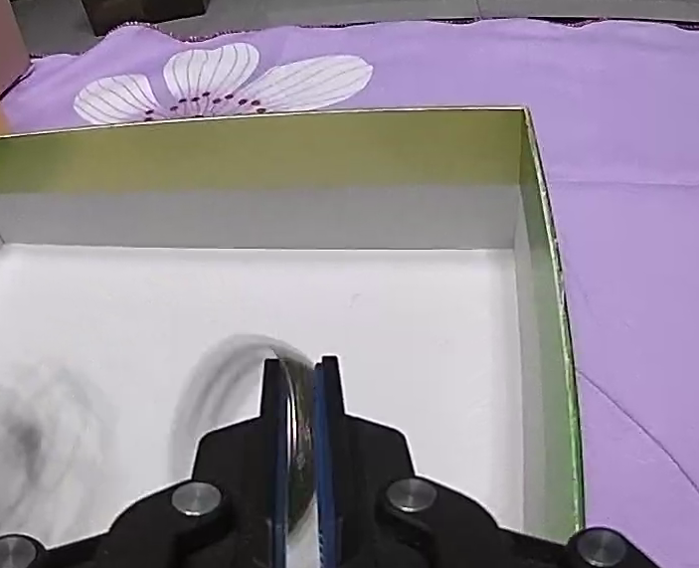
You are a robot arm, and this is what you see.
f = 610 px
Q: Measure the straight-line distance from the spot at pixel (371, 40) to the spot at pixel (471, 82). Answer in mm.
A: 94
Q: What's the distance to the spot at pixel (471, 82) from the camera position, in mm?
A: 363
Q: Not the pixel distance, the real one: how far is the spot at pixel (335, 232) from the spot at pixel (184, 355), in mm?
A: 83
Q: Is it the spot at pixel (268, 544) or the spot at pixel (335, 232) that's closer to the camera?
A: spot at pixel (268, 544)
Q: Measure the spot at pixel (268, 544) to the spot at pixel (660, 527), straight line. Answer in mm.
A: 157
